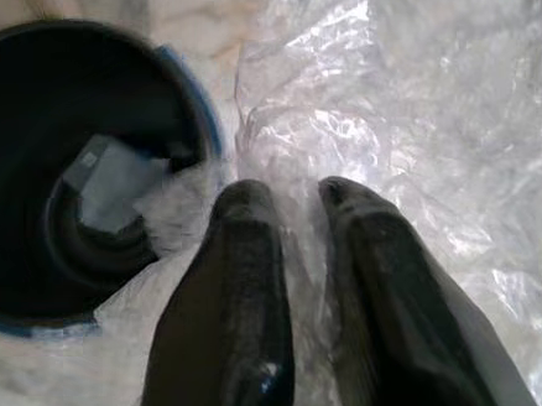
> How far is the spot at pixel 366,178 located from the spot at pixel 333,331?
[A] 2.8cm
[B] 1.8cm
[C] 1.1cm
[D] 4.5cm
D
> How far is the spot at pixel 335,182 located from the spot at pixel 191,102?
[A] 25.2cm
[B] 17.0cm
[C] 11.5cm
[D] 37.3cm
D
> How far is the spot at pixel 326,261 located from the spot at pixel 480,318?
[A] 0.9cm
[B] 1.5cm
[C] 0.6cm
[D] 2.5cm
D
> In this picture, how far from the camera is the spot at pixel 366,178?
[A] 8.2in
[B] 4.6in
B
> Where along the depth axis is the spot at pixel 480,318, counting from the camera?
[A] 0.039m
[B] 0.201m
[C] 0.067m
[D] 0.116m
C
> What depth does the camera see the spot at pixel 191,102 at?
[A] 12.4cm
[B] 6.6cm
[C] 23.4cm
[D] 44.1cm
D
